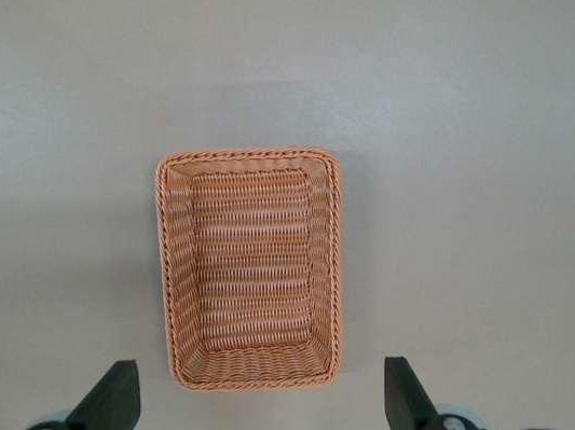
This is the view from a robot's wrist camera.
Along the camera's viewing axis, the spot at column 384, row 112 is 59.7cm out.
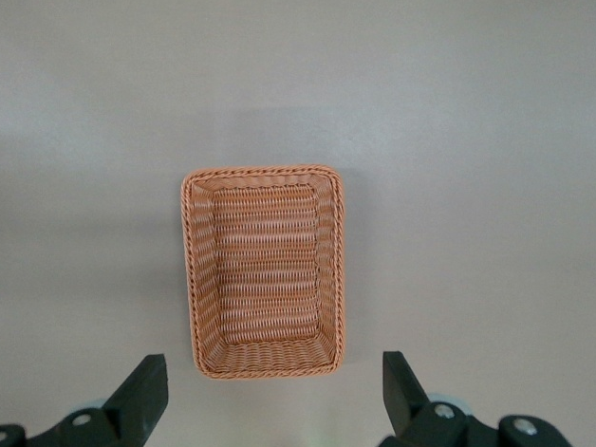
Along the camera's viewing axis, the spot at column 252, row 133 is 59.7cm out.
